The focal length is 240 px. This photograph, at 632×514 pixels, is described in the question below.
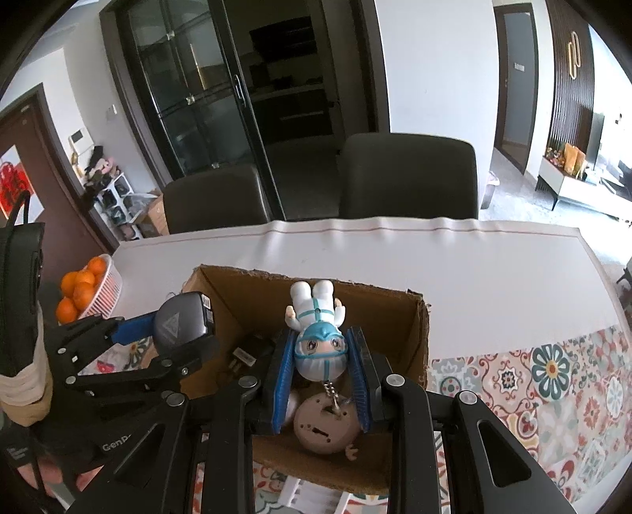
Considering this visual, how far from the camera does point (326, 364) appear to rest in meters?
0.102

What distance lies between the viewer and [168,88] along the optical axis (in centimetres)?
97.5

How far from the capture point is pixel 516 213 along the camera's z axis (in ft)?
4.910

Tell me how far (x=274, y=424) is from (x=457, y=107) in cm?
137.2

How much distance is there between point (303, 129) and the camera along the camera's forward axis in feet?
9.103

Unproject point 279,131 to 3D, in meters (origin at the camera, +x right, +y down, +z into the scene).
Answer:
(-0.528, -1.870, 2.812)

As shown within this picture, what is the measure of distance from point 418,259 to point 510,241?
0.226m

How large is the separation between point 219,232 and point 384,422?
582 mm

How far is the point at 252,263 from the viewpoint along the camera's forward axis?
0.466m

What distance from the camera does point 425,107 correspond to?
90.7 centimetres

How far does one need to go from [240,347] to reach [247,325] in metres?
0.035

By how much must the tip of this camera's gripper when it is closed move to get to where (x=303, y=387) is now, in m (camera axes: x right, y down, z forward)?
(-0.019, 0.089, 0.117)

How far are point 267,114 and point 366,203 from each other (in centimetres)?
286.1

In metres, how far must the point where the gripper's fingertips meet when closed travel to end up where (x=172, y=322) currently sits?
0.111

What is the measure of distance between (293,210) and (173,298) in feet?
5.755

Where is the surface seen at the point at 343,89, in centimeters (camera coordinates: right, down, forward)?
(13.3, -102.2, 108.3)

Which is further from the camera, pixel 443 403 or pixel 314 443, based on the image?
pixel 314 443

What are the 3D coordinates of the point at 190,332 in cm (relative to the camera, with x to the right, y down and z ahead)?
(-8.9, 4.1, 14.7)

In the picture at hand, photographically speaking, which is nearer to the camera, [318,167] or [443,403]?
[443,403]

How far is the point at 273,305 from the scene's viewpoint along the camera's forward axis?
0.255 m

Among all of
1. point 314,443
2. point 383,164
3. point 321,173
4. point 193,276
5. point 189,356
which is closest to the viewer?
point 189,356

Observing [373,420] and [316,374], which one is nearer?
[373,420]

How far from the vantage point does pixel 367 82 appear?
38.27 inches

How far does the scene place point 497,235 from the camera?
40.5 cm

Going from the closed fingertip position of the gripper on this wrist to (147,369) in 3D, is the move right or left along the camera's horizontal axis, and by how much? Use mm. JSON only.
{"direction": "left", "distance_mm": 94}

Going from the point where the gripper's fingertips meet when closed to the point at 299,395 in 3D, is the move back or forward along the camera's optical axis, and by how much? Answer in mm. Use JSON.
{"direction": "forward", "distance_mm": 110}

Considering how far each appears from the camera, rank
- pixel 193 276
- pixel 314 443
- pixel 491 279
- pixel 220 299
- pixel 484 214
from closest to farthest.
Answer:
pixel 314 443, pixel 193 276, pixel 220 299, pixel 491 279, pixel 484 214
